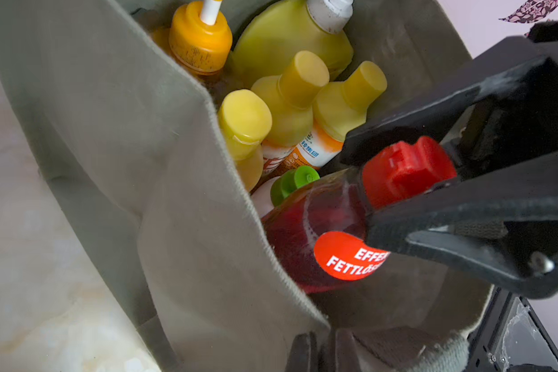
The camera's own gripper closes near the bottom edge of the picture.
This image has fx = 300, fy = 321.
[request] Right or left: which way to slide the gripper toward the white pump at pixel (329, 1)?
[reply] right
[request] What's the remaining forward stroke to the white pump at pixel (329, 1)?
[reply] 21.0 cm
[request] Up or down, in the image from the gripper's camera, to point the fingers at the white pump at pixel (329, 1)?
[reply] up
